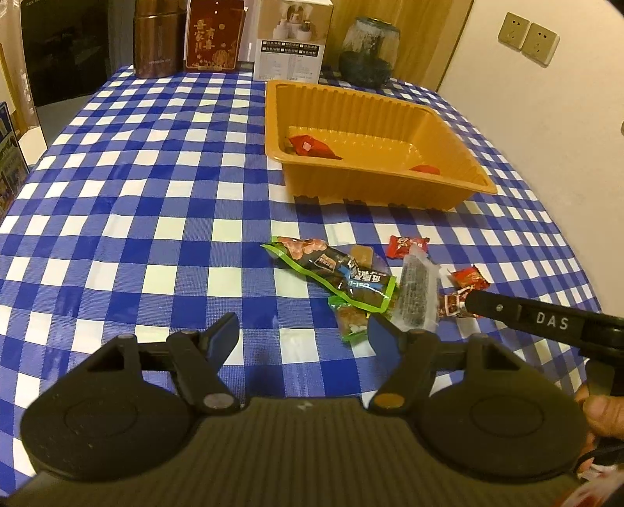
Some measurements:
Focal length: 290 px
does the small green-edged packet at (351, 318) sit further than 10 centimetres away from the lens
yes
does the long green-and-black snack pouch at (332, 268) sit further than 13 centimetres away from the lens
yes
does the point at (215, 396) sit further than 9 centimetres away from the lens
no
